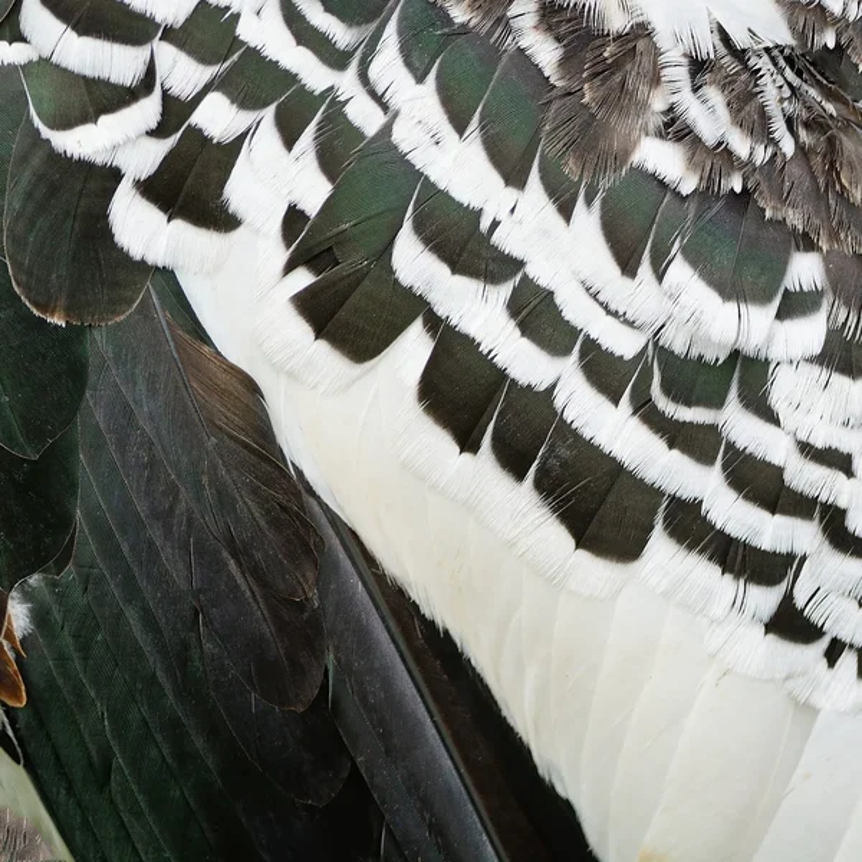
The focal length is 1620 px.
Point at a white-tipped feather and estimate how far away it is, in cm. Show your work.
Pixel: (105, 128)
Edge pixels: (51, 144), (160, 112)
Span in the image = sqrt((160 - 51)^2 + (144 - 112)^2) = 114 px
True span ≈ 2.2 cm
Distance from the camera = focal length * true span / span in the image = 1620 * 2.2 / 114 = 31.3 cm
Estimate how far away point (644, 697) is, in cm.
33.3
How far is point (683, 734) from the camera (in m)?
0.33
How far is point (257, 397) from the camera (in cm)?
32.7
